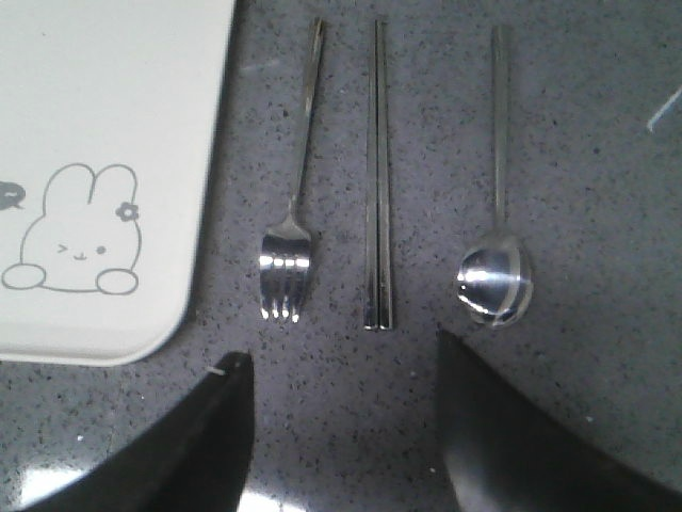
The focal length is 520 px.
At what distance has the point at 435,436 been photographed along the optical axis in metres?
0.241

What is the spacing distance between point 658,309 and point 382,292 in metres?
0.135

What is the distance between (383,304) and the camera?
0.851 feet

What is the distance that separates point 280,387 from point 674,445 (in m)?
0.182

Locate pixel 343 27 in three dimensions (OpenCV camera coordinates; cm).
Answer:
(0.4, -12.9, 31.6)

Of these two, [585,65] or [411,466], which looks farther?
[585,65]

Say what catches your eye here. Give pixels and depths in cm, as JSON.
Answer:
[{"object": "tray", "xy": [107, 129], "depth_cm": 29.2}, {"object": "fork", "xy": [290, 226], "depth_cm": 26.4}, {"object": "grey counter", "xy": [597, 193], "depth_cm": 28.0}]

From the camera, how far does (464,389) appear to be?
0.307 feet

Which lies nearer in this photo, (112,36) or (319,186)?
(319,186)

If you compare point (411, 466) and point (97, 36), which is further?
point (97, 36)

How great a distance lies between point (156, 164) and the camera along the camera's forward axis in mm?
285

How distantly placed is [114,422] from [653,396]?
0.250m

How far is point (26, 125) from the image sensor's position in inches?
11.51

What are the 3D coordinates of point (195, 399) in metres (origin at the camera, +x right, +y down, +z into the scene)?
(-0.024, 0.027, 0.091)

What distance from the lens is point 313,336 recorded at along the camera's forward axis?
0.840 feet

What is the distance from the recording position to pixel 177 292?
0.855 feet

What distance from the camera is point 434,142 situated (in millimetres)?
290
